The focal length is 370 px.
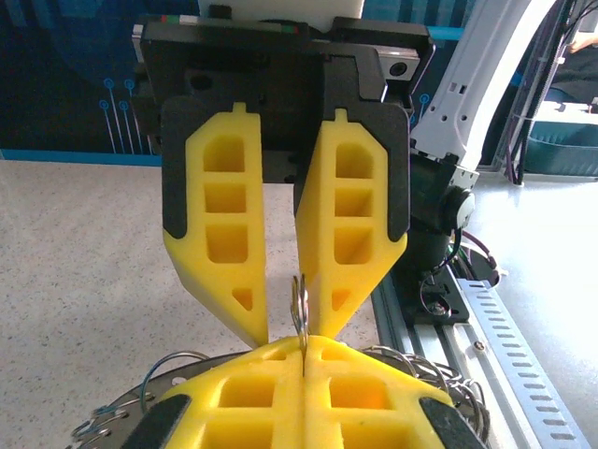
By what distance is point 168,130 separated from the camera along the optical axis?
0.309 ft

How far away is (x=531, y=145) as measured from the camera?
2.196 ft

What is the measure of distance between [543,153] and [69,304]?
2.584ft

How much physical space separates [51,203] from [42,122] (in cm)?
25.0

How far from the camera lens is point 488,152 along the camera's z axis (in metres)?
0.706

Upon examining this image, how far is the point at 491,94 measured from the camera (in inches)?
13.39

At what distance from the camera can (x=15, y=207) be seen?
21.01 inches

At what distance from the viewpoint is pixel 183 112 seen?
0.095 meters

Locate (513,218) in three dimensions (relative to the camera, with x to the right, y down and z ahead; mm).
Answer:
(338, -9, 568)

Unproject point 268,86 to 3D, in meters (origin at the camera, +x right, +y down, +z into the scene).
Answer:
(-0.009, -0.043, 0.113)

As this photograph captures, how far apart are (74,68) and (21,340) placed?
0.505 metres

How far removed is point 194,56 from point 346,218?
0.206 ft

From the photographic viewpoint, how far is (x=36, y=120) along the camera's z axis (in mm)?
691

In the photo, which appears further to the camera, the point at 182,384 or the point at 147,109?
the point at 147,109

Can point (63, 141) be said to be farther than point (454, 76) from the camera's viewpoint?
Yes

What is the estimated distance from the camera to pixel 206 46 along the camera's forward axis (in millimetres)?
100

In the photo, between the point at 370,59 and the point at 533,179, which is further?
the point at 533,179
